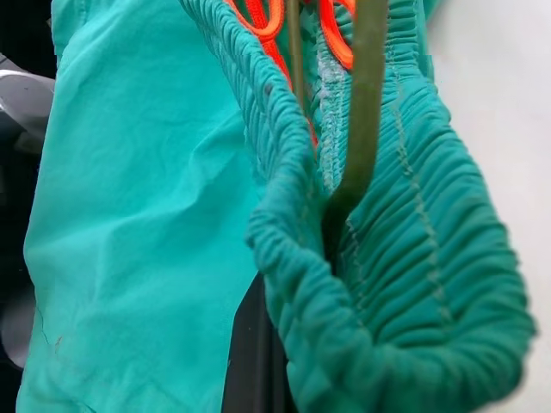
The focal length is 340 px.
Tell which is farther away: the spot at x=259, y=362 or the spot at x=162, y=249.
=> the spot at x=162, y=249
Depth estimate for the spot at x=244, y=58, please.
=> 8.1 cm
Could you estimate how far the spot at x=270, y=77 is from the camera?
=> 7.1 cm
